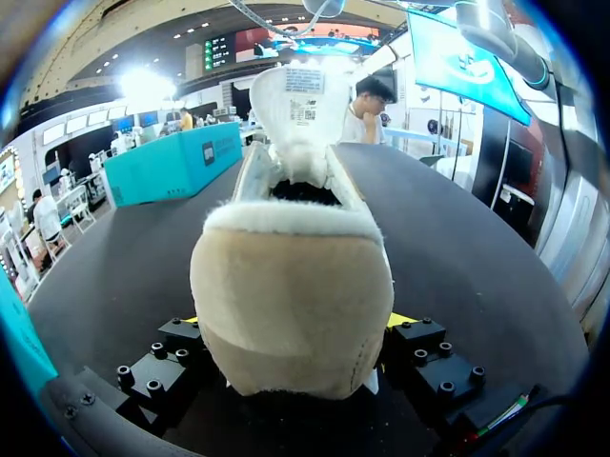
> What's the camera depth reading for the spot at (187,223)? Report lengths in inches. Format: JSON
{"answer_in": 11.0}
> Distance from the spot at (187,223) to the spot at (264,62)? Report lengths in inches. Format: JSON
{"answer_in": 265.7}
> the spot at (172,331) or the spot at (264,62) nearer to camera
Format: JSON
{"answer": "spot at (172,331)"}
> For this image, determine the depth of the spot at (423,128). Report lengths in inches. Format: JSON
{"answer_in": 121.0}
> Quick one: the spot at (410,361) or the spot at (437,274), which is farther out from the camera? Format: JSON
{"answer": "spot at (437,274)"}
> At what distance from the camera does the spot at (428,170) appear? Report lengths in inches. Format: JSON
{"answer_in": 20.0}
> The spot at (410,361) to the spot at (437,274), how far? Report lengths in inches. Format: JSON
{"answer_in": 6.2}
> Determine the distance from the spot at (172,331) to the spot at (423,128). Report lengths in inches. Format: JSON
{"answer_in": 174.4}
